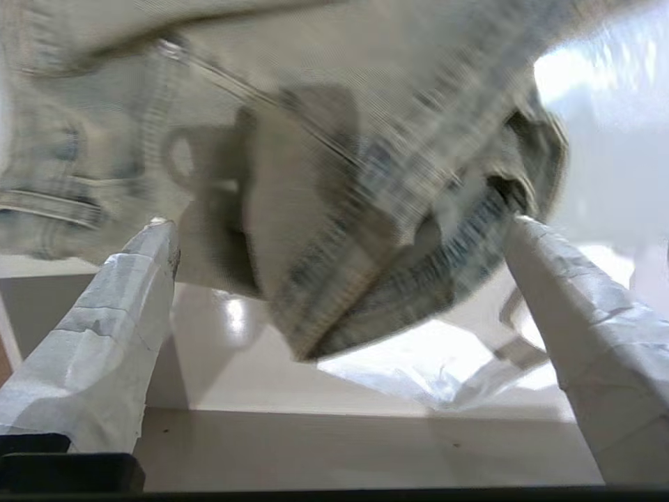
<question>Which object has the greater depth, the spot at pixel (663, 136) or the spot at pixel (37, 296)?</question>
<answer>the spot at pixel (37, 296)</answer>
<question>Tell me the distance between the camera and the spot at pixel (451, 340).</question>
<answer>49.5 centimeters</answer>
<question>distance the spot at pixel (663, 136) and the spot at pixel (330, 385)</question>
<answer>40.7 centimeters</answer>
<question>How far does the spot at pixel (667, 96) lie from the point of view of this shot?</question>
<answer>24.7 centimeters</answer>
